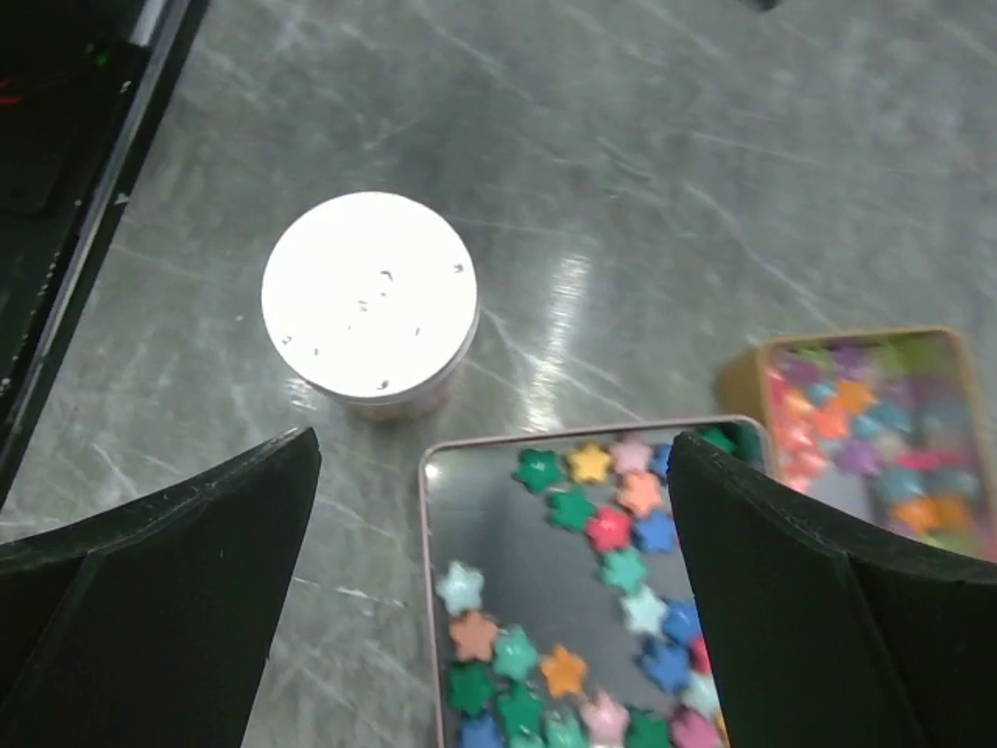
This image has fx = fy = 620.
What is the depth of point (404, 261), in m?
0.24
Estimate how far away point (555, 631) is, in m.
0.32
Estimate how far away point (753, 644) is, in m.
0.10
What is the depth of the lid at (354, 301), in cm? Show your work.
Real size ≈ 8.3 cm
Edge pixels: (273, 342), (463, 247)
Size in pixels = √((463 - 273)² + (342 - 247)²) = 212 px
Distance = focal length · real size / size in pixels = 620 · 8.3 / 212 = 24.3 cm
